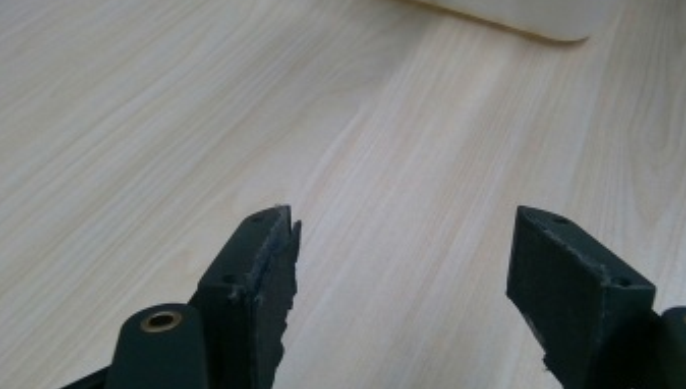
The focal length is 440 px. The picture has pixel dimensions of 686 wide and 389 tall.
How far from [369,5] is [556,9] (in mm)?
134

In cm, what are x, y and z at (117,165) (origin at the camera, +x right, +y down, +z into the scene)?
(-12.6, -1.6, 25.3)

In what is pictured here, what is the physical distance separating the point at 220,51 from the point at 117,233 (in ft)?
0.500

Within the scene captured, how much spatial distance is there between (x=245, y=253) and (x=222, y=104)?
0.711ft

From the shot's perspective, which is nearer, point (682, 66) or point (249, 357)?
point (249, 357)

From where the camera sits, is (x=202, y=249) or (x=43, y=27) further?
(x=43, y=27)

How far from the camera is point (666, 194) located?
0.206 metres

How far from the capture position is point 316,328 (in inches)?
7.15

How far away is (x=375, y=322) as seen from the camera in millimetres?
180

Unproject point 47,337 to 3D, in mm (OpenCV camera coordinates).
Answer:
(-126, 61, 191)

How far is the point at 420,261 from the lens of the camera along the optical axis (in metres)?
0.197

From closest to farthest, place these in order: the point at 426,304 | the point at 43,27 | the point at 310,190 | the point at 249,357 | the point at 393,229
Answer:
the point at 249,357, the point at 426,304, the point at 393,229, the point at 310,190, the point at 43,27

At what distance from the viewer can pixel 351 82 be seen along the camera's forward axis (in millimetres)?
282

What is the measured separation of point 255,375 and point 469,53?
0.879 ft

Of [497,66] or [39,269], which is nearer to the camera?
[39,269]

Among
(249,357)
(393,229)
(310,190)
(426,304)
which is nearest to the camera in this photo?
(249,357)

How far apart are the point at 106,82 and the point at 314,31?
0.473 ft

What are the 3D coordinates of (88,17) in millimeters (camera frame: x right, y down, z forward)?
(-199, -138, 360)

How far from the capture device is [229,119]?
0.270 m

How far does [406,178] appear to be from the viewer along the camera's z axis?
0.748 ft

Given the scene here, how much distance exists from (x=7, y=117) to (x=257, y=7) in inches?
7.25

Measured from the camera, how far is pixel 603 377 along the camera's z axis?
0.070 meters

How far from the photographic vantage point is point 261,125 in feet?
0.867
